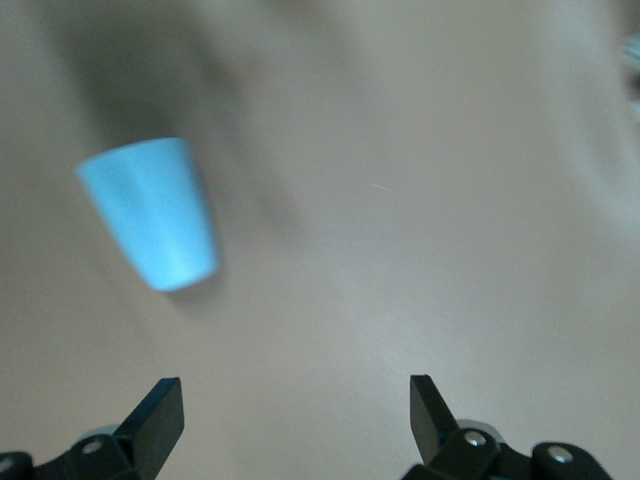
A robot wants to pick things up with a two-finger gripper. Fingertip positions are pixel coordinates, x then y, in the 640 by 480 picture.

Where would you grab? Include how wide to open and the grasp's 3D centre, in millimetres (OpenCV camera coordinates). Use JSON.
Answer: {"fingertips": [[112, 235], [215, 200]], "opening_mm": 86, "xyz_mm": [-127, -19, 309]}

